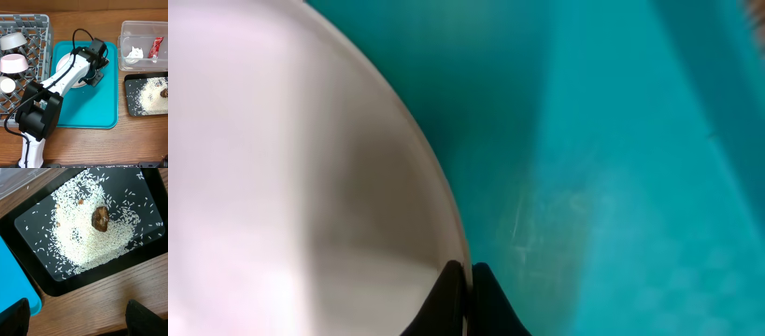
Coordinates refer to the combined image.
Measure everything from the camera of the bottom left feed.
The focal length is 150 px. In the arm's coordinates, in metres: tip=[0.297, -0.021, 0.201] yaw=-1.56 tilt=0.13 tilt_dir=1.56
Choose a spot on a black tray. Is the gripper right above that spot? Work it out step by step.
Black tray: pixel (164, 238)
Going straight down, the gripper lands at: (92, 226)
Offset right in the image ≈ 0.130 m
Offset up in the image ≈ -0.016 m
Image right, in the arm's axes = (cos(yaw), sin(yaw)) = (cos(-1.56), sin(-1.56)) = (0.011, -1.000)
Image up, in the arm's axes = (-sin(yaw), cos(yaw)) = (1.000, 0.011)
Move = offset right × image right + offset up × image up = 0.130 × (0.011, -1.000) + (-0.016) × (1.000, 0.011) = (-0.015, -0.130) m
New position = tip + move = (0.297, -0.021) + (-0.015, -0.130) = (0.282, -0.151) m
Distance to move = √((-0.015)² + (-0.130)²) = 0.131 m
Lined up (within 0.02 m)? 0.131 ≥ 0.02, so no
